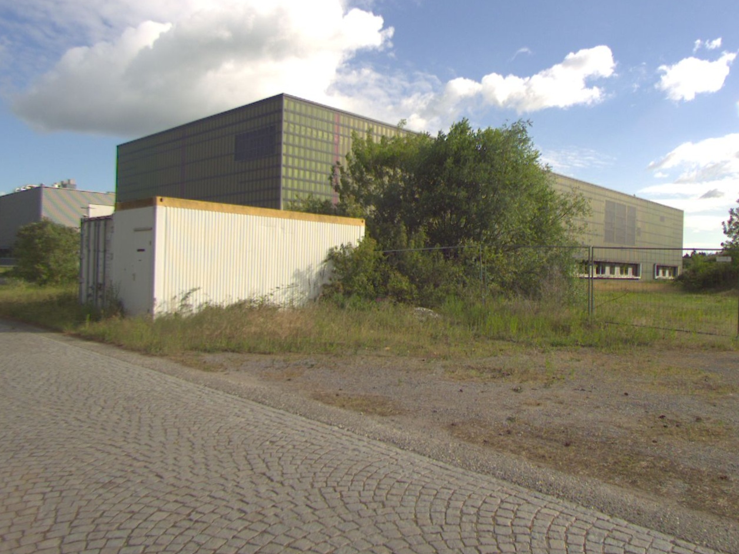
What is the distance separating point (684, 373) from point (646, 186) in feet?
192

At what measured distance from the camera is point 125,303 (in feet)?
46.0

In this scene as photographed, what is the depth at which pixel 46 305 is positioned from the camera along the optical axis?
14.6m

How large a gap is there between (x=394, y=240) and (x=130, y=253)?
7936mm

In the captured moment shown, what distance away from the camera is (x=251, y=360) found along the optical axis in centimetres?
894

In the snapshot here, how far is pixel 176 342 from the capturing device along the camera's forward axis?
1014cm

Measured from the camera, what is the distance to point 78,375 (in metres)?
7.68

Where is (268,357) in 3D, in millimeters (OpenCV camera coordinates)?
(-1572, 1216, 9287)

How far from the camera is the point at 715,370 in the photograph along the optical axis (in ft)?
28.3

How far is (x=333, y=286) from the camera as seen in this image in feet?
49.2

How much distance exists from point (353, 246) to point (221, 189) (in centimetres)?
2244

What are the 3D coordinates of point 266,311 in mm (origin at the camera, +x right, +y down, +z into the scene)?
(-2089, 683, 12080)

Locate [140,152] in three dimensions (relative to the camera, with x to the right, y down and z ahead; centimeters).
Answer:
(-1706, -897, 4479)

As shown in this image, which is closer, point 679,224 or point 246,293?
point 246,293

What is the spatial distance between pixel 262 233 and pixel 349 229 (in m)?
2.82

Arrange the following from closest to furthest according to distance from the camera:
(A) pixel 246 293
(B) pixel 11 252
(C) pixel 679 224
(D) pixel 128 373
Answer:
(D) pixel 128 373, (A) pixel 246 293, (B) pixel 11 252, (C) pixel 679 224

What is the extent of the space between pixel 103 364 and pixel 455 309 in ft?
28.1

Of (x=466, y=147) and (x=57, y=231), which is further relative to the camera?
(x=57, y=231)

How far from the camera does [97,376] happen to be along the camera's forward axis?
772cm

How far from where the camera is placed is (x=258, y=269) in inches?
575

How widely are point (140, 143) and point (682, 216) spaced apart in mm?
67811

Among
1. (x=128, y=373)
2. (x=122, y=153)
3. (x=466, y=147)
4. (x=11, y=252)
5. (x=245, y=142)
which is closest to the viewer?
(x=128, y=373)

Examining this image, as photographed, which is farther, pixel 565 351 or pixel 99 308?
pixel 99 308
